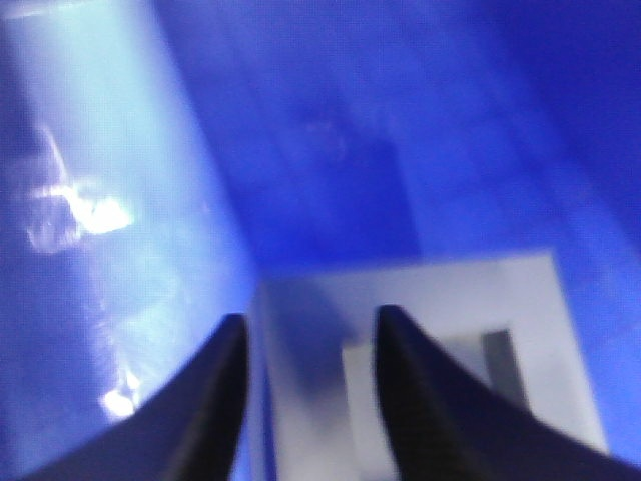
### Depth to the spot at pixel 197,104, please. I need it in cm.
24.9 centimeters

### farther from camera: the spot at pixel 331,326 than the spot at pixel 416,219?
nope

### How far are the spot at pixel 269,297 and the spot at pixel 587,143 from each other, in cm?
21.4 centimeters

### Note to self: check how much farther the spot at pixel 587,143 is from the camera than the spot at pixel 434,347. I need it in cm.
17.0 centimeters

### Judging from the image, how far is the spot at pixel 490,107 from the spot at pixel 416,219, in cm?
9.0 centimeters

